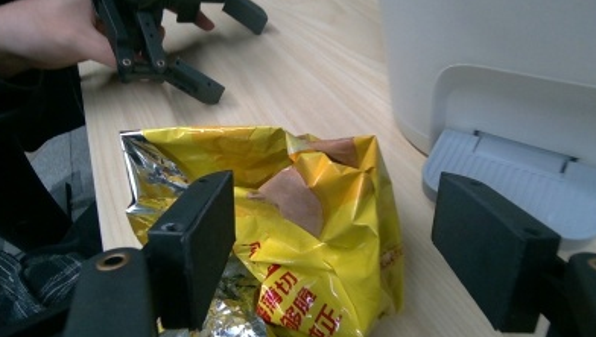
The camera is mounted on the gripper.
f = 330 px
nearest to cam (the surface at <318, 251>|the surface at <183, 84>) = surface at <318, 251>
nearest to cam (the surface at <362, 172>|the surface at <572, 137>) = surface at <362, 172>
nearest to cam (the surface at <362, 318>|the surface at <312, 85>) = surface at <362, 318>
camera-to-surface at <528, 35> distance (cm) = 9.6
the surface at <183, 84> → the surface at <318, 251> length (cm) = 19.4
